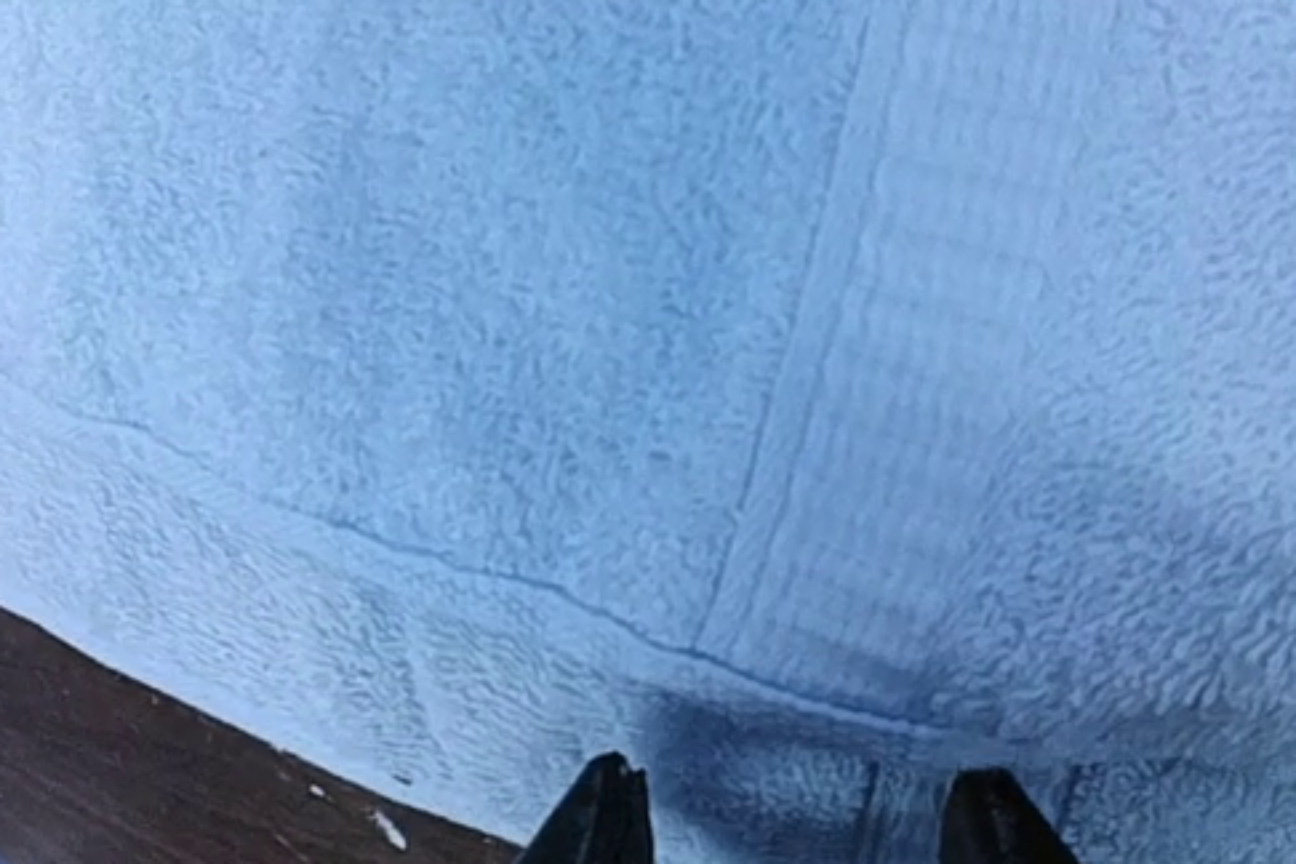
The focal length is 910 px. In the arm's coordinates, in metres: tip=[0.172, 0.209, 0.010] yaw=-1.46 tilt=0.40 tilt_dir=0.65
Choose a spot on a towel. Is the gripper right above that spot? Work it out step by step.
Towel: at (804, 244)
Spot straight below the gripper: (794, 793)
Offset right in the image ~ 0.003 m
Offset up in the image ~ 0.061 m
Image right, in the arm's axes = (cos(yaw), sin(yaw)) = (cos(-1.46), sin(-1.46)) = (0.111, -0.994)
Image up, in the arm's axes = (-sin(yaw), cos(yaw)) = (0.994, 0.111)
Move = offset right * image right + offset up * image up = 0.003 * (0.111, -0.994) + 0.061 * (0.994, 0.111) = (0.061, 0.004) m
Goal = tip + move = (0.172, 0.209) + (0.061, 0.004) = (0.233, 0.213) m
Distance to move = sqrt(0.061**2 + 0.004**2) = 0.061 m
Lined up (within 0.02 m)? 0.061 >= 0.02, so no
